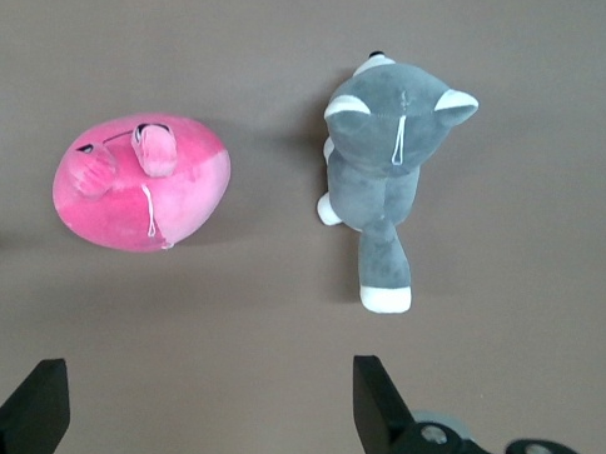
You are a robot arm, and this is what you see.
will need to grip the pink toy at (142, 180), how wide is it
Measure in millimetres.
~177 millimetres

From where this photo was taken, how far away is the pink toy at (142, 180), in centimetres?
~44.2 centimetres

